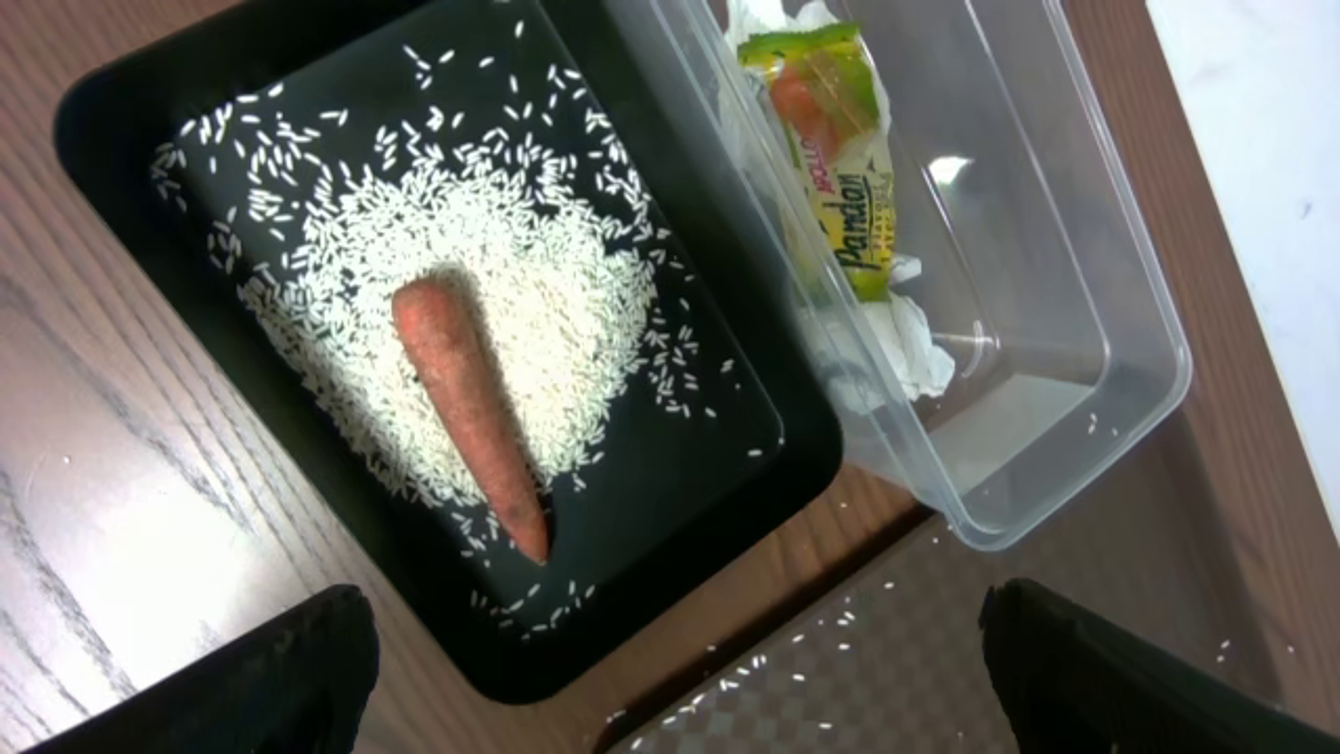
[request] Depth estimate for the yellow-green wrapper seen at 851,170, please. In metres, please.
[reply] It's about 0.290 m away.
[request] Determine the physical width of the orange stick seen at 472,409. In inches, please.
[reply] roughly 0.9 in
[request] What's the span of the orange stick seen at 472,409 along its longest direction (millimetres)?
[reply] Best guess, 120 mm.
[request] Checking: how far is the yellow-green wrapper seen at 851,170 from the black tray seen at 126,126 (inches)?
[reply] Around 10.8 in.
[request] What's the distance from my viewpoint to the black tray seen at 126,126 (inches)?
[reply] Depth: 9.4 in.
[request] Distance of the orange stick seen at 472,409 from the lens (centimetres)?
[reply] 26.8 cm or so.
